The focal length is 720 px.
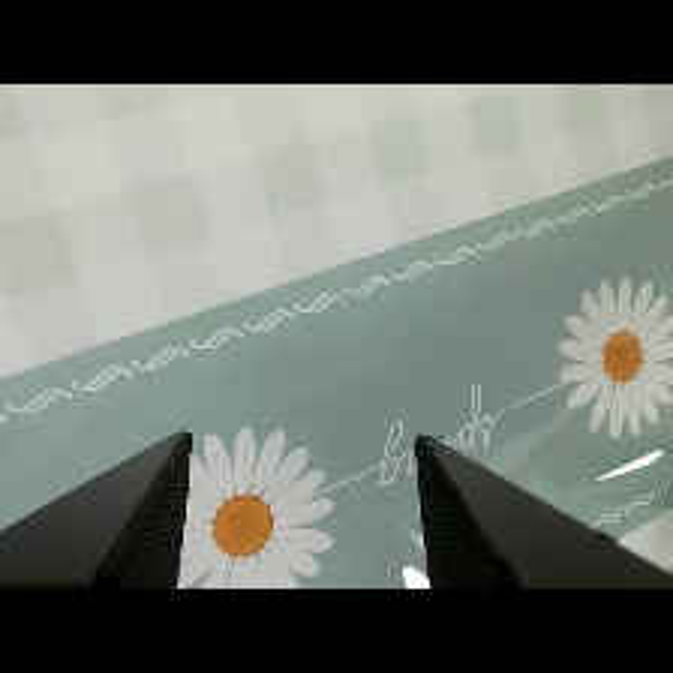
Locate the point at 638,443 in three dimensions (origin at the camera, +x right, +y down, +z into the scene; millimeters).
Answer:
(246, 72, 547)

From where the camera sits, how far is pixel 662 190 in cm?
54.5

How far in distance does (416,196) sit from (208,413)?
0.191 metres

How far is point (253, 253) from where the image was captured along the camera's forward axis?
42.7 cm

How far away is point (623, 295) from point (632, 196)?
74 mm

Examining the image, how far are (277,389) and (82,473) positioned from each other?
0.121m

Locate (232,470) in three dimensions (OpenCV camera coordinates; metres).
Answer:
(-0.048, 0.072, 0.427)

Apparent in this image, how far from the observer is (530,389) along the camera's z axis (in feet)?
1.664

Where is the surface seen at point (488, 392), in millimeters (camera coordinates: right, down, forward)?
(119, 30, 494)

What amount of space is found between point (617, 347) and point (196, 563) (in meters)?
0.340

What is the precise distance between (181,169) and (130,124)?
3.6 cm

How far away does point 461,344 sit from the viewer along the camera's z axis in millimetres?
483

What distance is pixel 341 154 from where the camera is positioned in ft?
1.460

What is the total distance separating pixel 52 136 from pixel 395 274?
0.711 ft

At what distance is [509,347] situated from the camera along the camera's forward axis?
1.636 feet

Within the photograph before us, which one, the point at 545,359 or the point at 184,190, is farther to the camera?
the point at 545,359

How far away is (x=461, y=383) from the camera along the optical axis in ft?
1.591

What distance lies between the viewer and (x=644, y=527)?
553mm

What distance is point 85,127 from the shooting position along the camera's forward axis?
0.389 meters

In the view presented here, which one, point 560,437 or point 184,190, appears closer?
point 184,190
